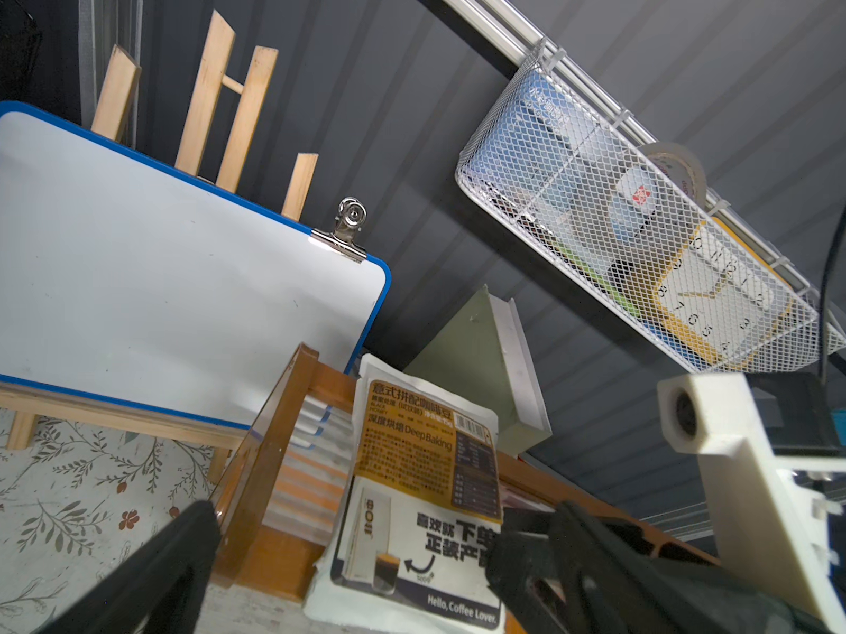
the blue-rimmed whiteboard at pixel column 152, row 296 camera distance: 29.3 centimetres
the blue-rimmed whiteboard at pixel column 152, row 296 side relative to gripper (left/right): left
